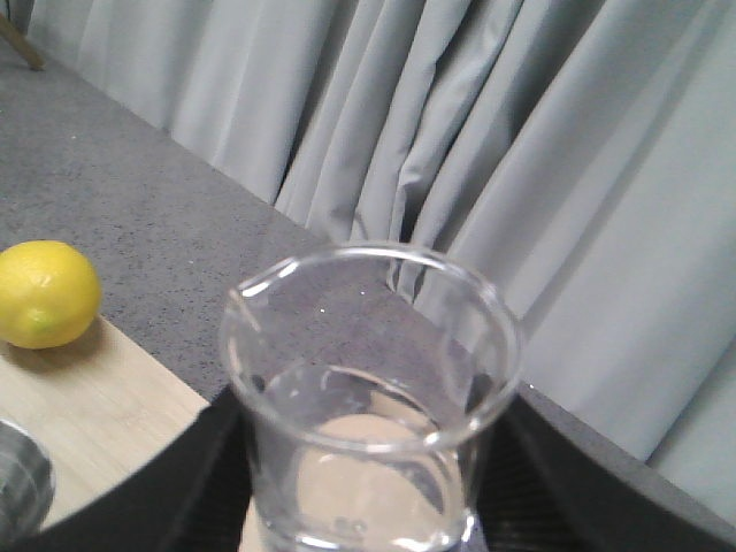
The spot at (119, 41) and the curtain seen at (518, 150): which of them is farther from the lens? Format: JSON
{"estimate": "spot at (119, 41)"}
Is it more than 50 inches from the camera to the spot at (590, 285)? Format: JSON
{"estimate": false}
Find the distance between the spot at (657, 426) and the camera. In inches, please. Format: JSON
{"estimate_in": 23.2}
The spot at (51, 412) — depth? In inches, please. Format: JSON
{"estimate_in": 13.1}
Can you tell how far the spot at (131, 176) is from the camera? In inches, please. Format: JSON
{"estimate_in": 25.6}
Please tell me the depth of the spot at (222, 313) as seen from the camera. In inches, please. Format: JSON
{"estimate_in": 20.7}
